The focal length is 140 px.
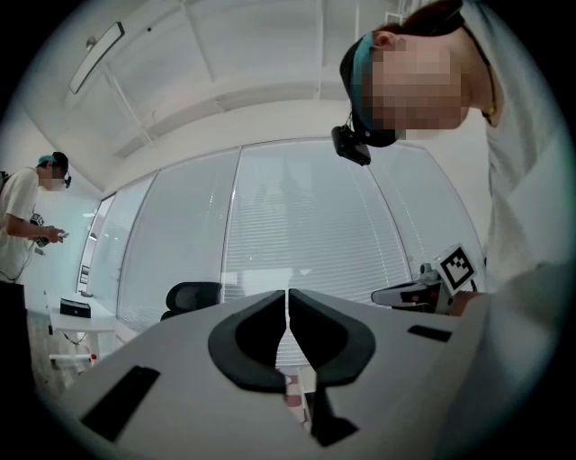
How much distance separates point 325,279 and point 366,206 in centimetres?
56.9

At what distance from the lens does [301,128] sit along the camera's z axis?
1.248m

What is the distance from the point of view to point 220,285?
561mm

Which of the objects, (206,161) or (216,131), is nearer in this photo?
(206,161)

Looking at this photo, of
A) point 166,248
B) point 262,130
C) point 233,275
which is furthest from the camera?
point 262,130

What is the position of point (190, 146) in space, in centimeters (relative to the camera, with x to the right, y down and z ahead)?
(-119.7, -99.7, 130.4)

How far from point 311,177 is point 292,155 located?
30.2cm

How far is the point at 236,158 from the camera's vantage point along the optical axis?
1.101 m

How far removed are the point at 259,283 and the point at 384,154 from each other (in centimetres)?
155.2

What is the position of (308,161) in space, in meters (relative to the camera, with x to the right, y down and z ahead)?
(0.165, -0.546, 1.036)

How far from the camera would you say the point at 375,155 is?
1.059m

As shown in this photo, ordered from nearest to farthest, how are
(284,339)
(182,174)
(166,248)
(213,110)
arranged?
(284,339) < (166,248) < (182,174) < (213,110)

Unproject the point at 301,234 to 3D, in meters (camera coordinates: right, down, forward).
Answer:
(0.075, 0.036, 0.782)

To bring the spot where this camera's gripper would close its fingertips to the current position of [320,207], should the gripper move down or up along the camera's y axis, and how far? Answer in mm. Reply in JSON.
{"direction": "up", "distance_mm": 181}

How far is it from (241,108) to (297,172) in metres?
1.781

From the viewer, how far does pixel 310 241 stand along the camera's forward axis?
761 mm

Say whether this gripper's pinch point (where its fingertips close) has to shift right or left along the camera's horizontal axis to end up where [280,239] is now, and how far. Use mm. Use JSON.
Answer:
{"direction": "left", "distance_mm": 52}

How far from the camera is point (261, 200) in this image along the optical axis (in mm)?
890

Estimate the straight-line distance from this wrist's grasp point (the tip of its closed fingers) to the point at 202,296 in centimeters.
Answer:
64.3

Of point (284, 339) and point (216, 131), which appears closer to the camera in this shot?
point (284, 339)

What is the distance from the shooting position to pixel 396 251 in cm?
70.3

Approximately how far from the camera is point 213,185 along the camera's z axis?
0.980m

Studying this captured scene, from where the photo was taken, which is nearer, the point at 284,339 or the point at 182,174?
the point at 284,339

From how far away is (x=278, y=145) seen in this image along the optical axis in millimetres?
1147

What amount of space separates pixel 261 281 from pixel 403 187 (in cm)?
128.6

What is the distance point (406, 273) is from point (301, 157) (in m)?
1.133

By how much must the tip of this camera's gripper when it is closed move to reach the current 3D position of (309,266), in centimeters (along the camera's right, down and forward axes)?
(10.5, 15.3, 59.4)
